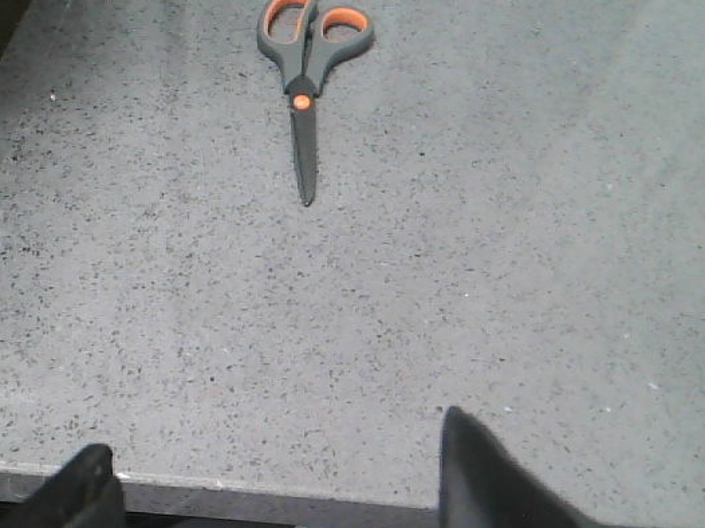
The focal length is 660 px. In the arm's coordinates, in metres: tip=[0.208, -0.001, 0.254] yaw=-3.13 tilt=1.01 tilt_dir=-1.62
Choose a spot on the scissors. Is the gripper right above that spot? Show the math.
Scissors: at (303, 81)
Going straight down, the gripper lands: below the image
Offset right in the image ~ 0.029 m
Offset up in the image ~ 0.317 m
Image right, in the arm's axes = (cos(yaw), sin(yaw)) = (cos(-3.13), sin(-3.13)) = (-1.000, -0.012)
Image up, in the arm's axes = (-sin(yaw), cos(yaw)) = (0.012, -1.000)
Move = offset right * image right + offset up * image up = 0.029 * (-1.000, -0.012) + 0.317 * (0.012, -1.000) = (-0.025, -0.317) m
New position = tip + move = (0.208, -0.001) + (-0.025, -0.317) = (0.183, -0.318) m
Distance to move = sqrt((-0.025)**2 + (-0.317)**2) = 0.318 m
Lined up (within 0.02 m)? 0.318 >= 0.02, so no
